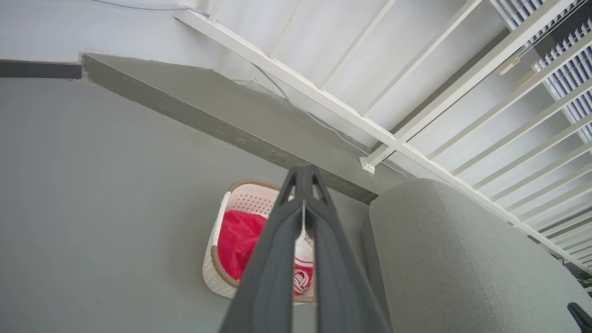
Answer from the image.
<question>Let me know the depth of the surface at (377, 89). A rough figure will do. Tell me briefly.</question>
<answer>Roughly 996mm.</answer>
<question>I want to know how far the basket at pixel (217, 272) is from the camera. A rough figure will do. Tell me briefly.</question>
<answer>It's about 353mm away.</answer>
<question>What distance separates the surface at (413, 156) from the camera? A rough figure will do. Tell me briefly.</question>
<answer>956mm, roughly.</answer>
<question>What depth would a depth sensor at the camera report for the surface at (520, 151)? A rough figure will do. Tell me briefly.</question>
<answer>Its depth is about 1035mm.</answer>
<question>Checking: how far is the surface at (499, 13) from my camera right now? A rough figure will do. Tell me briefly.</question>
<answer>I'd estimate 617mm.</answer>
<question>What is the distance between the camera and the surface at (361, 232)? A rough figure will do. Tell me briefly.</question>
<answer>It's about 819mm away.</answer>
